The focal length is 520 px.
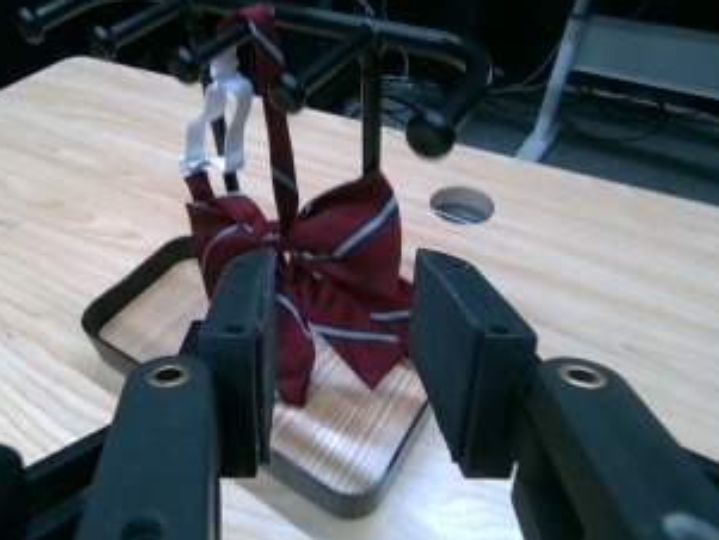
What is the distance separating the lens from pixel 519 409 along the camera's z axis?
78 millimetres

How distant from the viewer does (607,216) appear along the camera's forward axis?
41.5 cm

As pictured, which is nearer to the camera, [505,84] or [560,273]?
[560,273]

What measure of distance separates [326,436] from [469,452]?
192 mm

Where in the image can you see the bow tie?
(323, 268)

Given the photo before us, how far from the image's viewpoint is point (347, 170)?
453mm

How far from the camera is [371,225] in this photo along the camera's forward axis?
22.7 centimetres

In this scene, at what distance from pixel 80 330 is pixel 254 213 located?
154 millimetres

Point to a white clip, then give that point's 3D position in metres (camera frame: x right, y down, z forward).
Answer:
(216, 120), at (-0.070, -0.073, 0.247)

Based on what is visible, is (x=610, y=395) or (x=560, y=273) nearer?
(x=610, y=395)

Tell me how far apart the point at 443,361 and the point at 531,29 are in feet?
6.44

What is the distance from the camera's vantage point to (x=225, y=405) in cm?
7.6

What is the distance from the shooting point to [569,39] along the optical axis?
144.7cm

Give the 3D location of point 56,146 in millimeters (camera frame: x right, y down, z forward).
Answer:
(-298, -121, 479)

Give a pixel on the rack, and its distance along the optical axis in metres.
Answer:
(359,41), 0.176 metres

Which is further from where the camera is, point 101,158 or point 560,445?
point 101,158

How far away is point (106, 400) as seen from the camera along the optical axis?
0.926 ft

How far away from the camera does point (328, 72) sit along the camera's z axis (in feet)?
0.54

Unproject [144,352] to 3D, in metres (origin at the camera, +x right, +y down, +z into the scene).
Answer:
(-0.129, 0.049, 0.298)

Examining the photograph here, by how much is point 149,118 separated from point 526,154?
4.296ft
